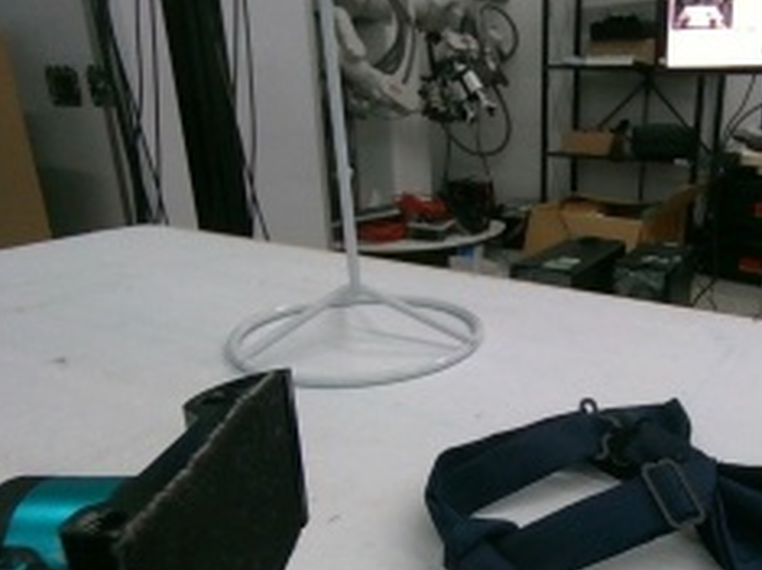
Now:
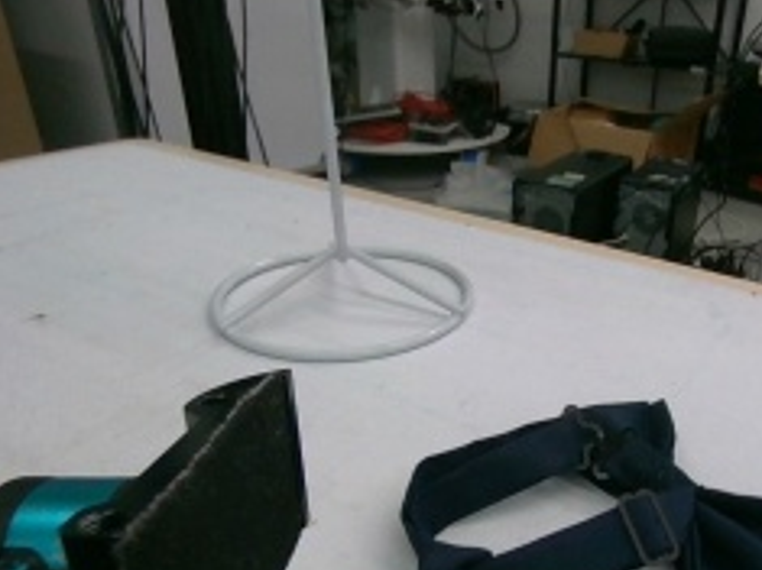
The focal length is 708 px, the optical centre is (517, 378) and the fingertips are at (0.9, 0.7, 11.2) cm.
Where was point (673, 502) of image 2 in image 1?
[695, 472]
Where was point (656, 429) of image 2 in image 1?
[671, 419]
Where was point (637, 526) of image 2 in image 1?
[661, 491]
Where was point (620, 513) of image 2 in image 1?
[644, 480]
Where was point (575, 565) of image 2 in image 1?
[601, 532]
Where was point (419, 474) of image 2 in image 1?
[440, 464]
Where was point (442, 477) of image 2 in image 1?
[462, 465]
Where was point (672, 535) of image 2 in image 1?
[697, 501]
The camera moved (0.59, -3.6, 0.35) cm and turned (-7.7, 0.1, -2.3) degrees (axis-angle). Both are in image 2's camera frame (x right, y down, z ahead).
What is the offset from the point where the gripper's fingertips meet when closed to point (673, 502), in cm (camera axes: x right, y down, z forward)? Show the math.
Same point in image 1: (695, 472)
Lens distortion: small
Corrected for the turn = (695, 472) rotated by (7.7, -0.1, 2.3) degrees = (690, 383)
Parallax in y = 383 - 502 = -119 px
Pixels from centre = 383 - 378 = 5 px
Depth = (focal length * move down - pixels from centre * move ahead) / parallax = (708 * (-3.6) - 5 * 0.35) / (-119) = (-2548.8 - 1.75) / (-119) = -2550.55 / (-119) = 21.4 cm
Right of the camera = (x - centre x) * depth / focal length = (673 - 517) * 21.4 / 708 = 4.7 cm
Down from the camera = (y - centre y) * depth / focal length = (502 - 378) * 21.4 / 708 = 3.7 cm
Offset = (right, down, depth) - fingertips = (4.7, 3.7, 21.4) - (0.9, 0.7, 11.2) = (3.8, 3.0, 10.2) cm
Between the fingers? no
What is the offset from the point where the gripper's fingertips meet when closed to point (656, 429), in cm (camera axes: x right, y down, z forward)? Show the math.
Same point in image 1: (671, 419)
Lens distortion: small
Corrected for the turn = (671, 419) rotated by (7.7, -0.1, 2.3) degrees = (670, 330)
Parallax in y = 330 - 429 = -99 px
Pixels from centre = 330 - 378 = -48 px
Depth = (focal length * move down - pixels from centre * move ahead) / parallax = (708 * (-3.6) - (-48) * 0.35) / (-99) = (-2548.8 - (-16.8)) / (-99) = -2532 / (-99) = 25.6 cm
Right of the camera = (x - centre x) * depth / focal length = (656 - 517) * 25.6 / 708 = 5.0 cm
Down from the camera = (y - centre y) * depth / focal length = (429 - 378) * 25.6 / 708 = 1.8 cm
Offset = (right, down, depth) - fingertips = (5.0, 1.8, 25.6) - (0.9, 0.7, 11.2) = (4.1, 1.1, 14.4) cm
Between the fingers? no
